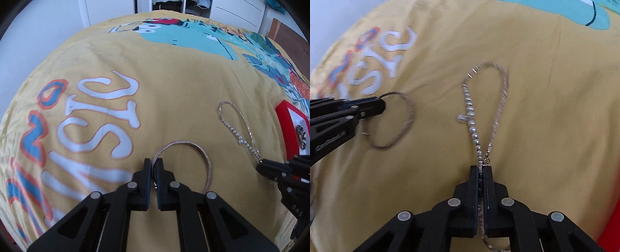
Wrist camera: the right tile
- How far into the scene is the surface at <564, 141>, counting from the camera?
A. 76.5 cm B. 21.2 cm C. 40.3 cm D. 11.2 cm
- D
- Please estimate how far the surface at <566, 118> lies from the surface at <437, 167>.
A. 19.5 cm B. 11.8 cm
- B
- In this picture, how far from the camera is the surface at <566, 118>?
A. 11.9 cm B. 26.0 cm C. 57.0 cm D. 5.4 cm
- A
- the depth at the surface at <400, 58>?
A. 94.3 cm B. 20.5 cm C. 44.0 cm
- B
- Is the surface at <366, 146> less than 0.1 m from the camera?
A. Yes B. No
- B
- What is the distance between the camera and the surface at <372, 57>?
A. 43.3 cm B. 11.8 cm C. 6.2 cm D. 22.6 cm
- D
